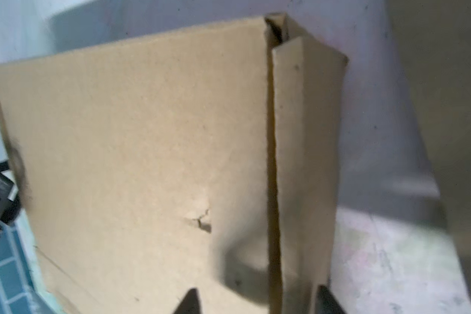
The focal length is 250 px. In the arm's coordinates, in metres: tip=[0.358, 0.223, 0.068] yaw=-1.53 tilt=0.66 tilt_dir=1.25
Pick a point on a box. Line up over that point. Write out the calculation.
Box: at (142, 153)
Spot straight below the gripper: (258, 293)
Offset right in the picture ≈ -0.063 m
Offset up in the picture ≈ 0.043 m
Picture right, in the arm's axes = (cos(yaw), sin(yaw)) = (cos(-1.53), sin(-1.53)) = (0.041, -0.999)
Picture up, in the arm's axes = (-sin(yaw), cos(yaw)) = (0.999, 0.041)
Move = offset right * picture right + offset up * picture up = -0.063 * (0.041, -0.999) + 0.043 * (0.999, 0.041) = (0.040, 0.065) m
New position = tip + move = (0.358, 0.223) + (0.040, 0.065) = (0.398, 0.288) m
Length of the move = sqrt(0.040^2 + 0.065^2) = 0.076 m
Lined up before the move (within 0.02 m)? 0.076 >= 0.02, so no
